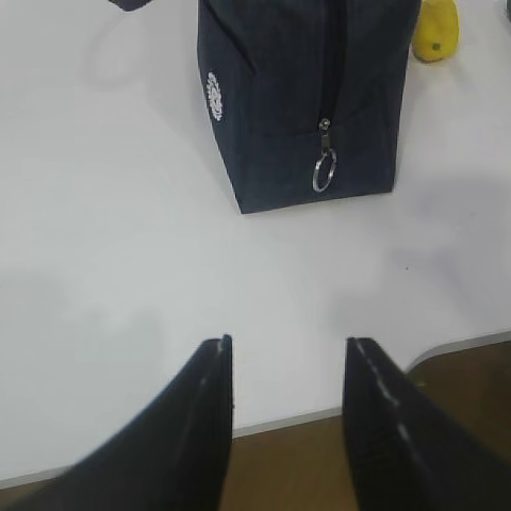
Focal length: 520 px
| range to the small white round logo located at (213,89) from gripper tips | 325mm |
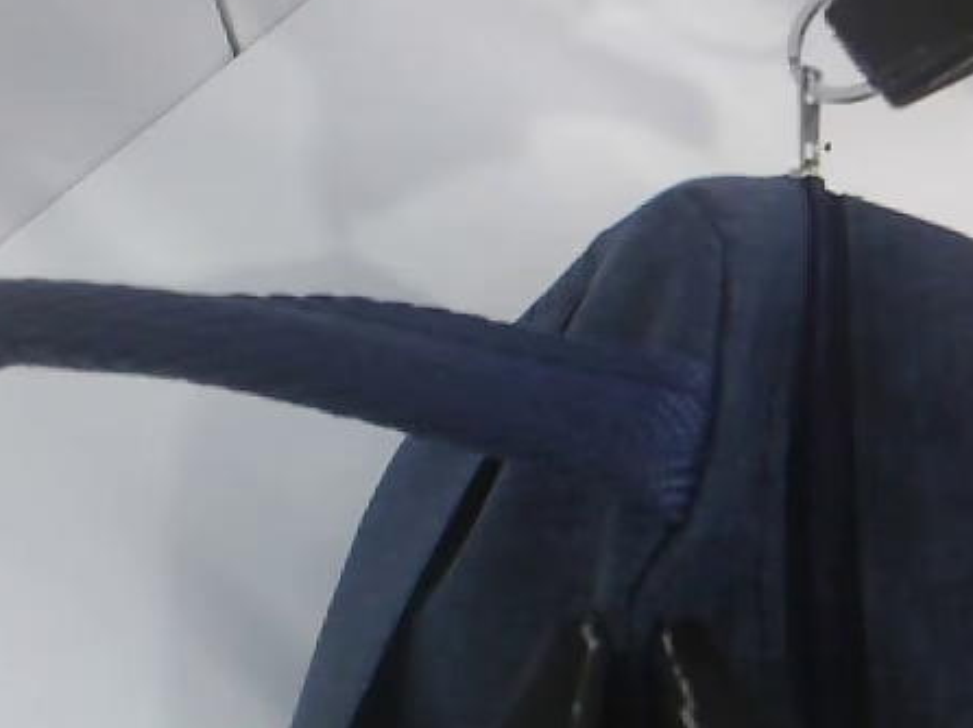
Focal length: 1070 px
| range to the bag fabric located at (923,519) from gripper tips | 42mm |
